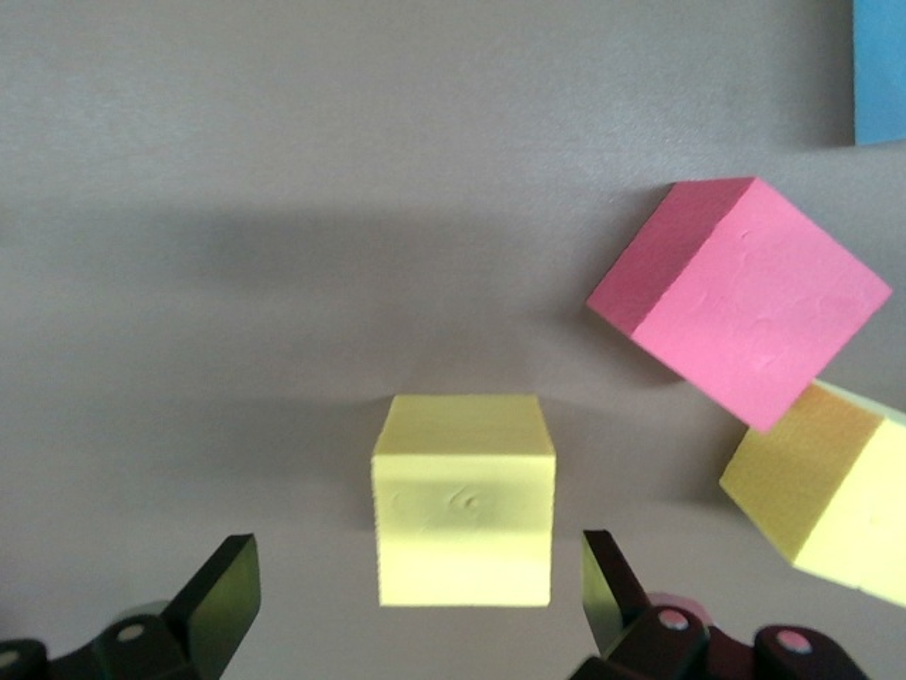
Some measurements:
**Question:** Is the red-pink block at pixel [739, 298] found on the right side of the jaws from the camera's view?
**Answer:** yes

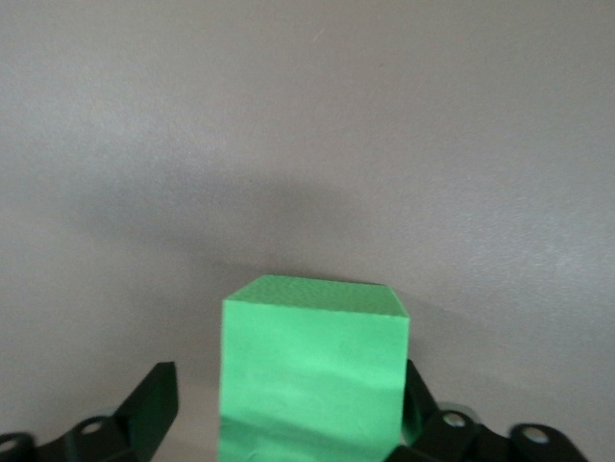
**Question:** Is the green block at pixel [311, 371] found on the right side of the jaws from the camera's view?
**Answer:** yes

